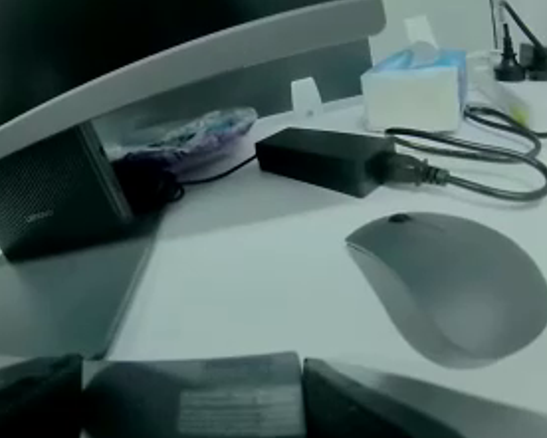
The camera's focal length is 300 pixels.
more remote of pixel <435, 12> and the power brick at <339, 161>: Pixel <435, 12>
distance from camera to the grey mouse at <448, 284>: 13.8 cm
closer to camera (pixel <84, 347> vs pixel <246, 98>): Pixel <84, 347>
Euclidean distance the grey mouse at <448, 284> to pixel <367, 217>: 8.6 cm
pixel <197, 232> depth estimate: 23.9 cm
